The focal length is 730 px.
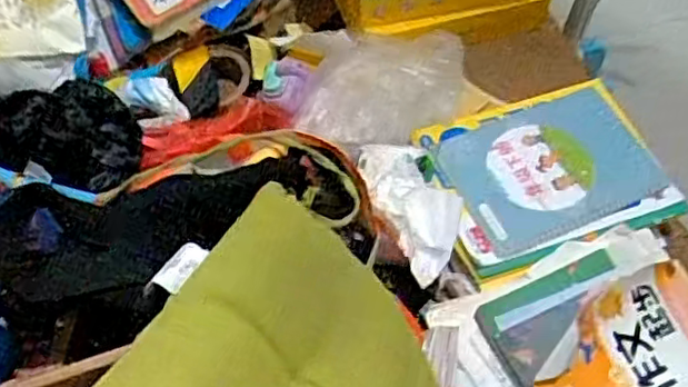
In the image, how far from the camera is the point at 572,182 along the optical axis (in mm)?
948

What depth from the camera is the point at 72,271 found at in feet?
2.170

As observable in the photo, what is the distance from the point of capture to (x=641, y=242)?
914 mm

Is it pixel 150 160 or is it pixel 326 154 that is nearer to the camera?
pixel 326 154

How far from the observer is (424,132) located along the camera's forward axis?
0.973m

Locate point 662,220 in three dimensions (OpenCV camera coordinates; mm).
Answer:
(404, 34, 926)

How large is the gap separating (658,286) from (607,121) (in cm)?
27.5

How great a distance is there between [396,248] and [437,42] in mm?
330

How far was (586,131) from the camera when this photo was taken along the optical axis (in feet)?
3.215

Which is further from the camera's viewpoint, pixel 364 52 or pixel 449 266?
pixel 364 52

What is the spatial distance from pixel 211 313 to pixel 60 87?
0.491 m

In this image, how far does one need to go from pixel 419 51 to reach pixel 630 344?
18.28 inches

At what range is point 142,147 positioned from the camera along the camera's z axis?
2.965ft

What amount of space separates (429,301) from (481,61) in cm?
58.5

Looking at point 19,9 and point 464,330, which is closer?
point 464,330

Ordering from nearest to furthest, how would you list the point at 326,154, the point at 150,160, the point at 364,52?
the point at 326,154
the point at 150,160
the point at 364,52

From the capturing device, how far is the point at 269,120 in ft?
3.011

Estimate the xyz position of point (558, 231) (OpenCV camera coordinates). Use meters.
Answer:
(0.266, 0.047, 0.906)

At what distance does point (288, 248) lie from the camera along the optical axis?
20.34 inches

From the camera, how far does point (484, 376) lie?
78.3 cm

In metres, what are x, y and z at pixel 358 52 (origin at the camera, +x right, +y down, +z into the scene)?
(0.020, -0.195, 1.007)

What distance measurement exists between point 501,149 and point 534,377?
12.50 inches

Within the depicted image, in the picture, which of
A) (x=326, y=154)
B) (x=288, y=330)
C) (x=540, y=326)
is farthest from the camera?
(x=540, y=326)
